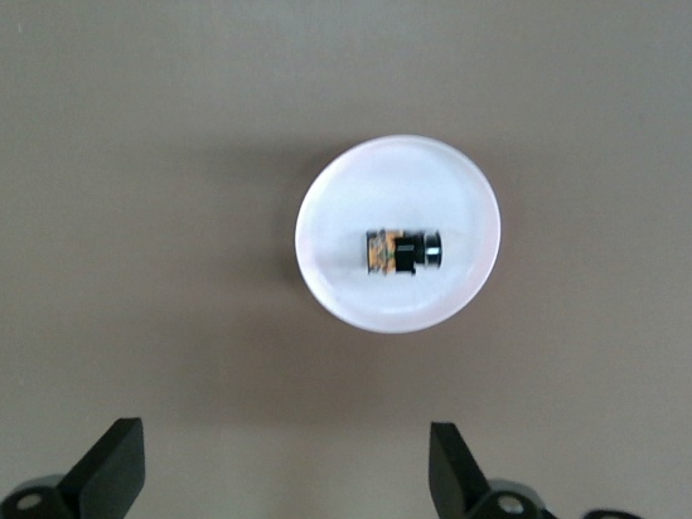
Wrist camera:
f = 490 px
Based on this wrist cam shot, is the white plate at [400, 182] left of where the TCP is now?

no

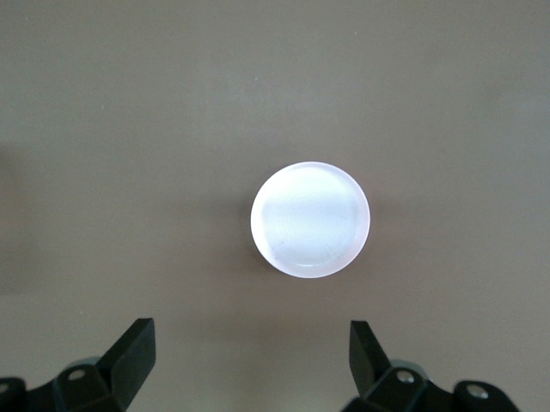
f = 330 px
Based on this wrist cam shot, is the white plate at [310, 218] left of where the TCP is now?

no

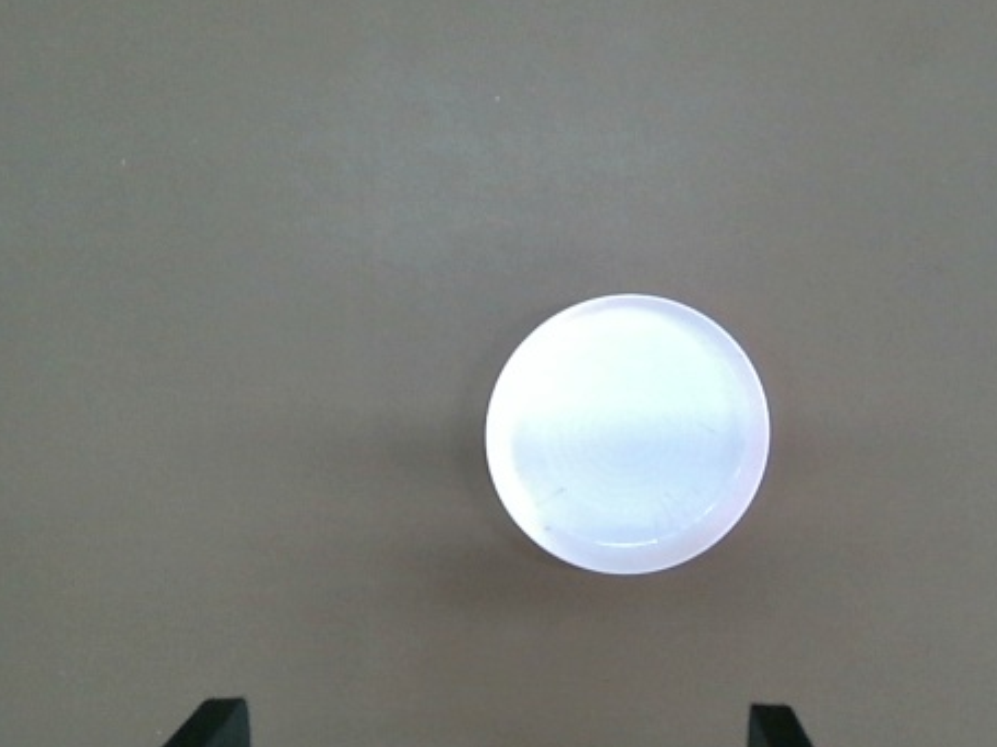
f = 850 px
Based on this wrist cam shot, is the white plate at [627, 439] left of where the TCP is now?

no

